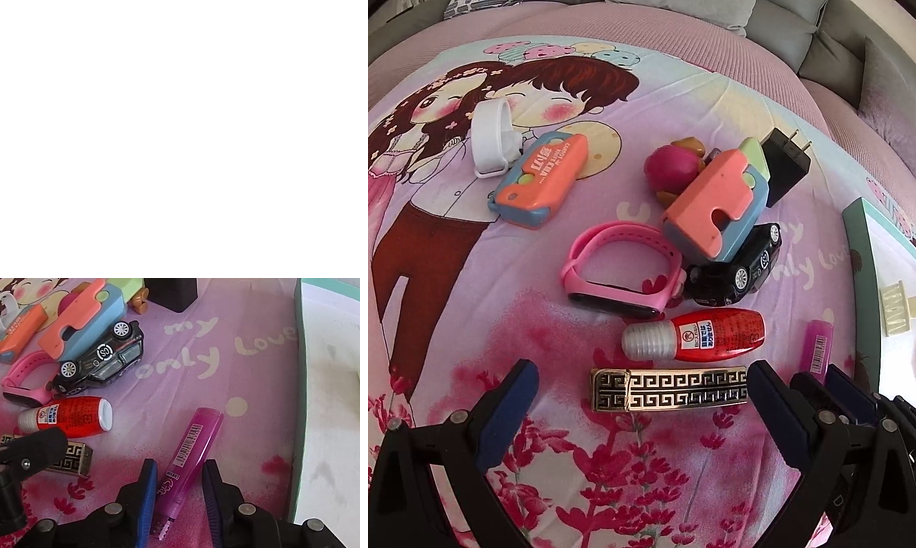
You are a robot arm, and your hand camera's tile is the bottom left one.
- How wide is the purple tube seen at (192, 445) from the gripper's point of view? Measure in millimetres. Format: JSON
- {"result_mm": 15}
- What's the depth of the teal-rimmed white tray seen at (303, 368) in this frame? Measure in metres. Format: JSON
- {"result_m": 0.119}
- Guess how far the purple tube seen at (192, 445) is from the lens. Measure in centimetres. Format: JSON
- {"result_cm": 12.1}
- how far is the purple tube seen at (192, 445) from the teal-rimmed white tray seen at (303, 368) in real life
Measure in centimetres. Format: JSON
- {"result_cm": 8.0}
